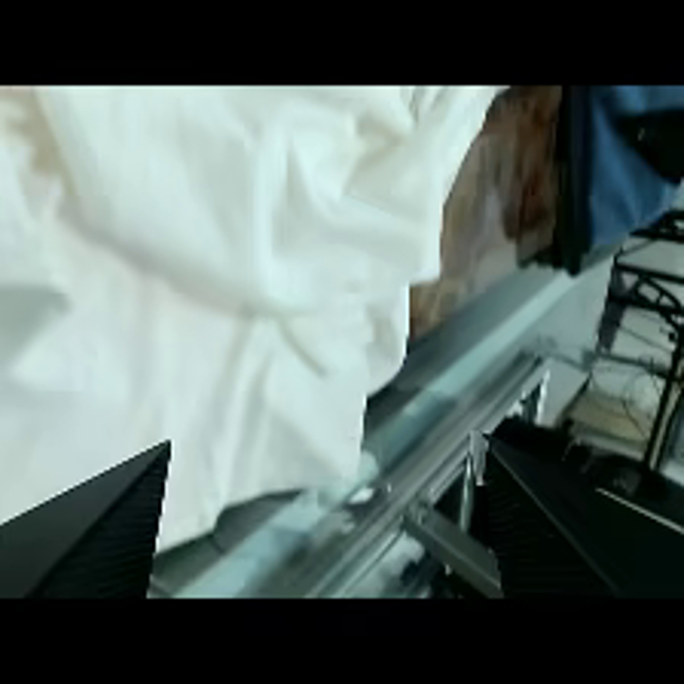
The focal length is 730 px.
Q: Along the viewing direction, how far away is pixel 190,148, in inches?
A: Approximately 12 in.
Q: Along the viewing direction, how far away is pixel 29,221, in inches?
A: Approximately 9 in.
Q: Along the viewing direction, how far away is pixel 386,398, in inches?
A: Approximately 22 in.
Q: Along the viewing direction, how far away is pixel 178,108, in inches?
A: Approximately 11 in.
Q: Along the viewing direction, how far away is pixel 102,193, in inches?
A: Approximately 10 in.
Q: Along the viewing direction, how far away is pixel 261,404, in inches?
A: Approximately 15 in.
